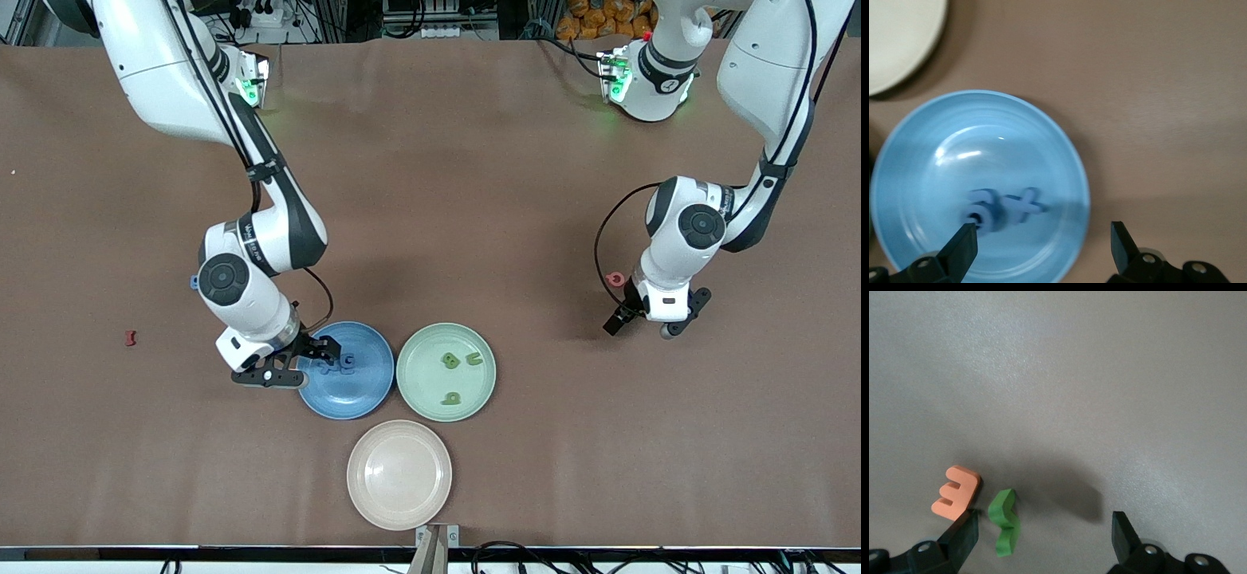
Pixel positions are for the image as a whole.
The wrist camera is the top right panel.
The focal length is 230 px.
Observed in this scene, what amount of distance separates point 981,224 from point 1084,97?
15.1 centimetres

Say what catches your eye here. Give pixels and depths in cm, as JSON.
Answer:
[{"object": "blue plate", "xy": [987, 136], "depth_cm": 22.0}]

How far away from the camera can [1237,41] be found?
0.203 meters

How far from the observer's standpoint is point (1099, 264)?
220 millimetres

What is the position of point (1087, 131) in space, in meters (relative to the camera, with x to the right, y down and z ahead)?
(0.027, -0.010, 0.217)

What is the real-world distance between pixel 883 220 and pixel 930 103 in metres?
0.120

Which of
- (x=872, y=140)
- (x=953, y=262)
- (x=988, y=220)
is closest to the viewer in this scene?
(x=953, y=262)

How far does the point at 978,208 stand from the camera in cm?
20.8

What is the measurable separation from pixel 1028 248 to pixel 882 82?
0.699 ft

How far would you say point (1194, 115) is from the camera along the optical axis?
0.208 metres

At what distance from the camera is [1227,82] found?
20.5 cm

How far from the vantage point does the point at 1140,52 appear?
0.691 ft

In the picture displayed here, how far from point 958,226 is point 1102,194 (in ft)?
0.476

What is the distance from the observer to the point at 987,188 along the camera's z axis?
0.223 meters

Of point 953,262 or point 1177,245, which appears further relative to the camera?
point 1177,245

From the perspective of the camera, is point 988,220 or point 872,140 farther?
point 872,140

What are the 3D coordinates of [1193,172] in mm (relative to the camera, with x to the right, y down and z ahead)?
(124, 28, 210)

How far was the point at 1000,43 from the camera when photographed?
22.2cm
